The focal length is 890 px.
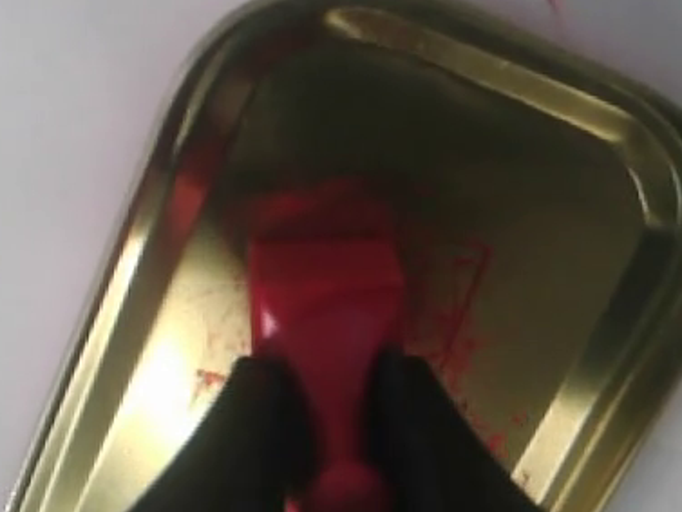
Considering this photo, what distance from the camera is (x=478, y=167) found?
13.2 centimetres

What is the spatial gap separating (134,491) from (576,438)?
0.072 meters

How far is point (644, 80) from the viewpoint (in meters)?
0.131

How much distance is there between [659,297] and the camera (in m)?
0.141

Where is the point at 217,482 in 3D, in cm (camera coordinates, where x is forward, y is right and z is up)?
(8.6, -1.2, -2.1)

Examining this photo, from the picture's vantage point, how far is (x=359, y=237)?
0.441ft

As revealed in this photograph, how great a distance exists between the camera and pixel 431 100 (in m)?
0.128

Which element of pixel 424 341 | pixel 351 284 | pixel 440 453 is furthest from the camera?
pixel 424 341

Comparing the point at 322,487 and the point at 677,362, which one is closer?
the point at 322,487

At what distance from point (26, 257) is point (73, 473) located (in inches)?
1.43

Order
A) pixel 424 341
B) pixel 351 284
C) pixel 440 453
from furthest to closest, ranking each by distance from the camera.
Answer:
pixel 424 341
pixel 351 284
pixel 440 453

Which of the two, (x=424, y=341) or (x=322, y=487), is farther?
(x=424, y=341)

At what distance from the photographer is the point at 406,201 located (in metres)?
0.134

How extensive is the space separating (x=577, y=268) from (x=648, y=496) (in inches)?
1.79

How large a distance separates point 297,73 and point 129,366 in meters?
0.053

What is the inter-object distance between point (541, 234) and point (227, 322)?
0.050m

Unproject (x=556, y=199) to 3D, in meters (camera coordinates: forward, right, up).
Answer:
(0.135, 0.032, 0.009)

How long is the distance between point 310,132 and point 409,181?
0.055 feet

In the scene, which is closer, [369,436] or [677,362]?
[369,436]

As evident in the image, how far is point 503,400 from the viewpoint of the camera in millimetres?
148

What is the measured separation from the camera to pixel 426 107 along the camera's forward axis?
128 mm

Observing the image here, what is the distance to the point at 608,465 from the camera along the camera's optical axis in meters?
0.152

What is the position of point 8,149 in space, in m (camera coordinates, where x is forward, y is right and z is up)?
(0.128, -0.048, 0.016)
